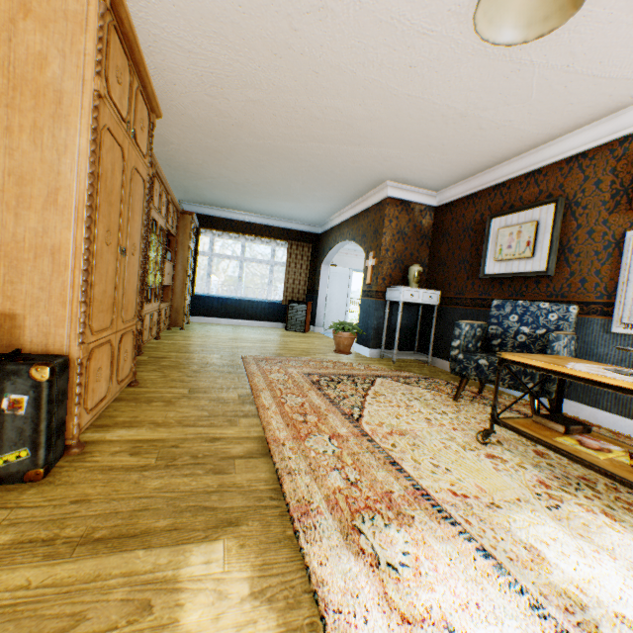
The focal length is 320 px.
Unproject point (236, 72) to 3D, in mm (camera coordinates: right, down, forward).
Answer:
(-811, -2484, 3225)

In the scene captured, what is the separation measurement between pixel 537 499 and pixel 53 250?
290 cm

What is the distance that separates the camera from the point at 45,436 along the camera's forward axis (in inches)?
58.3

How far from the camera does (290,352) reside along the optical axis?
5.63 metres

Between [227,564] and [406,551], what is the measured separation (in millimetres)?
689

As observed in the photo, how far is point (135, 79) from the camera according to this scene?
2301 mm

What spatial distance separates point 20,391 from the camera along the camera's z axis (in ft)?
4.68

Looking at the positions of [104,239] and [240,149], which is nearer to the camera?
[104,239]

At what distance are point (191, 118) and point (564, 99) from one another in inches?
168

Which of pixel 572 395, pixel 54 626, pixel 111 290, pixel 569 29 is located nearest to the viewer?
pixel 54 626

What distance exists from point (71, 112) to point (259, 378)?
2727mm

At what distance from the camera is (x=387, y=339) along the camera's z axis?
6078 millimetres

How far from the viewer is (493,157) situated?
441 cm

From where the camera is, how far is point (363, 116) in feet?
12.3

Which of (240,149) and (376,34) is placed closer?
(376,34)

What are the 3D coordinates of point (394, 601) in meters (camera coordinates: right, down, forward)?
(0.25, 0.94, 1.04)

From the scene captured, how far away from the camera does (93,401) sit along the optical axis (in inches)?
79.7

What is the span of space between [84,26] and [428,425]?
11.1 ft

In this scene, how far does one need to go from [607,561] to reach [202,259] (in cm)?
7997

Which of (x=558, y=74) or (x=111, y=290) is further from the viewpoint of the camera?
(x=558, y=74)

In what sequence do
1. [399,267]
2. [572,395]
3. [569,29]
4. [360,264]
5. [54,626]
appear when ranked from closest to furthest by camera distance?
[54,626] → [569,29] → [572,395] → [399,267] → [360,264]

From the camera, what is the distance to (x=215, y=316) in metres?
9.02

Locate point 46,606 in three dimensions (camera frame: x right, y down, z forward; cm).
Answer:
(-81, 87, 95)
